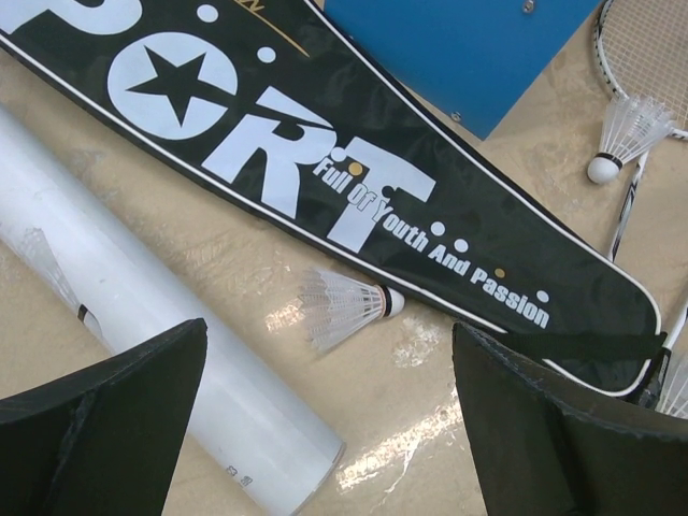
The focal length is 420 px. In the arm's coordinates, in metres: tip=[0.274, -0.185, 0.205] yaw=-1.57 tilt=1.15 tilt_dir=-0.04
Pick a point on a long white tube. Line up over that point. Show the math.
Long white tube: at (252, 424)
Where the gripper would land: (309, 364)
Error right in the image ≈ -0.036 m
Error up in the image ≈ -0.040 m
Image right, in the arm's axes = (cos(yaw), sin(yaw)) = (cos(-1.57), sin(-1.57)) = (0.001, -1.000)
Image up, in the arm's axes = (-sin(yaw), cos(yaw)) = (1.000, 0.001)
Move = error right × image right + error up × image up = -0.036 × (0.001, -1.000) + (-0.040) × (1.000, 0.001) = (-0.040, 0.036) m
Goal = tip + move = (0.274, -0.185) + (-0.040, 0.036) = (0.234, -0.149) m
Distance to move = √((-0.040)² + 0.036²) = 0.054 m
Lined up already (within 0.02 m)? 0.054 ≥ 0.02, so no
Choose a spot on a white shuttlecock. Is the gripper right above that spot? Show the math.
White shuttlecock: at (639, 120)
Where the gripper would land: (309, 364)
Error right in the image ≈ 0.296 m
Error up in the image ≈ 0.220 m
Image right, in the arm's axes = (cos(yaw), sin(yaw)) = (cos(-1.57), sin(-1.57)) = (0.001, -1.000)
Image up, in the arm's axes = (-sin(yaw), cos(yaw)) = (1.000, 0.001)
Move = error right × image right + error up × image up = 0.296 × (0.001, -1.000) + 0.220 × (1.000, 0.001) = (0.220, -0.296) m
Goal = tip + move = (0.274, -0.185) + (0.220, -0.296) = (0.494, -0.481) m
Distance to move = √(0.220² + (-0.296)²) = 0.369 m
Lined up (within 0.02 m)? 0.369 ≥ 0.02, so no
